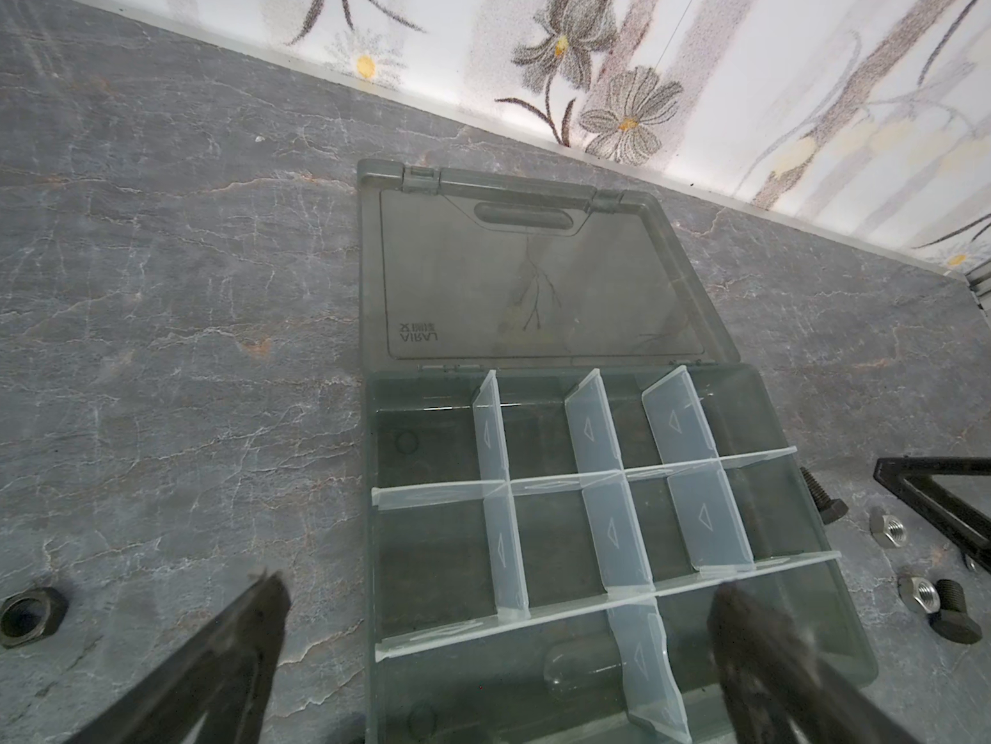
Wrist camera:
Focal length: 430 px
Which direction must the black screw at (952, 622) be moved, horizontally, to be centred in the photograph?

left

From the camera's view, is my hand to the left of the lid? Return a boolean.

True

left or right: which way does the lid go to reach the silver nut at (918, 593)?

right

The black screw won't move. To reach it, does the lid go up or down in the image?

down

With the lid as the fixed target, is the silver nut moved down or up in the image?

up

